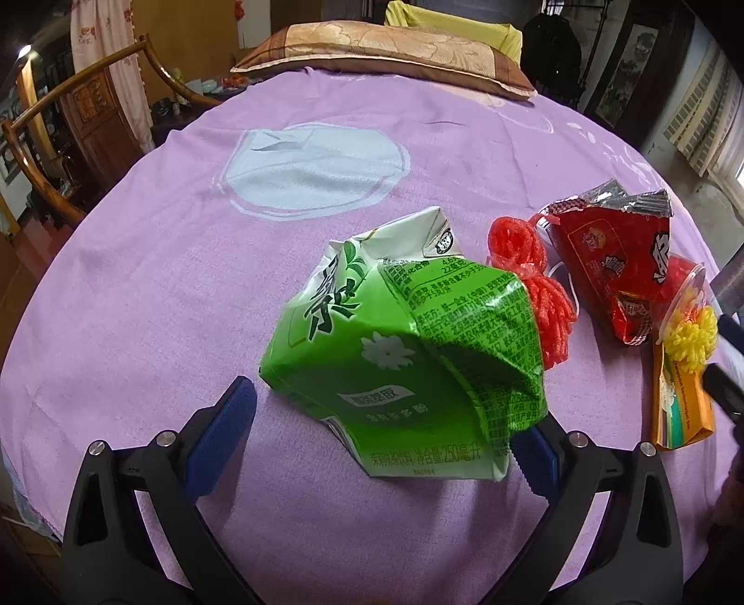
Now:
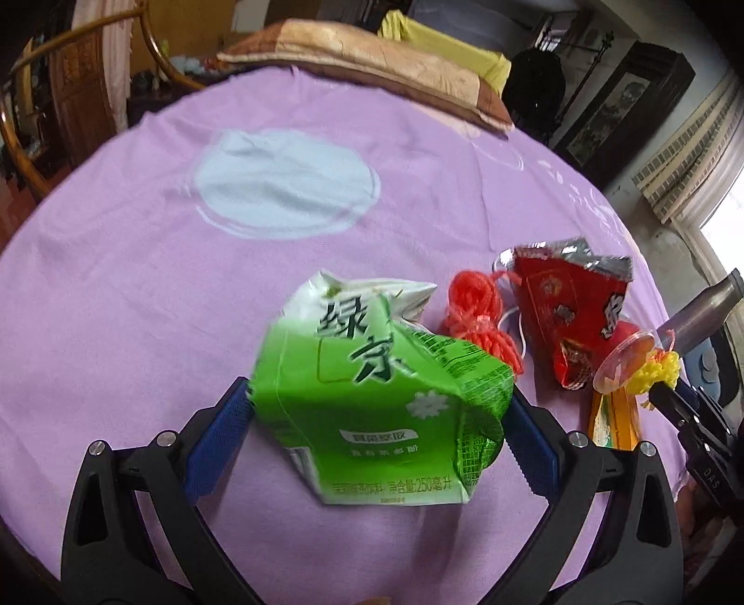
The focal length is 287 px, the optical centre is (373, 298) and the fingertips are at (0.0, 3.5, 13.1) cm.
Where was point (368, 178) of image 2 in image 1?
[397, 154]
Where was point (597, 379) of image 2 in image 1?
[658, 329]
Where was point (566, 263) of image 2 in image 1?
[603, 210]
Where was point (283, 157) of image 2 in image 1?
[310, 145]
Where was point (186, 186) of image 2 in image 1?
[218, 185]
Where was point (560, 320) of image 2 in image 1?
[610, 273]
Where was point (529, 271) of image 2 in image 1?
[569, 227]
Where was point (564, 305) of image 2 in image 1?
[611, 256]
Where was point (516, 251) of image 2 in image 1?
[551, 208]
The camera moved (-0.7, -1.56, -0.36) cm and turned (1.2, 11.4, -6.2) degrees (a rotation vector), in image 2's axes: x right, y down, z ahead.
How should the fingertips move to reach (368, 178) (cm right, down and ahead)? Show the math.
Same point in image 1: (397, 154)
Lens distortion: too large to triangulate
Estimated depth ≈ 22.7 cm
Right of the camera ≈ -0.4 cm
Down from the camera ≈ -10.0 cm
Offset = (right, down, depth) − fingertips = (-0.4, -10.0, 22.7) − (0.0, 3.5, 13.1) = (-0.4, -13.5, 9.6) cm
Between the fingers? no
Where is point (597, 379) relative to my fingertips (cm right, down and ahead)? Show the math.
Same point in image 1: (658, 329)
Lens distortion: too large to triangulate
Estimated depth ≈ 14.1 cm
Right of the camera ≈ 14.9 cm
Down from the camera ≈ 5.3 cm
Offset = (right, down, depth) − fingertips = (14.9, 5.3, 14.1) − (0.0, 3.5, 13.1) = (14.9, 1.8, 1.0) cm
Between the fingers? no
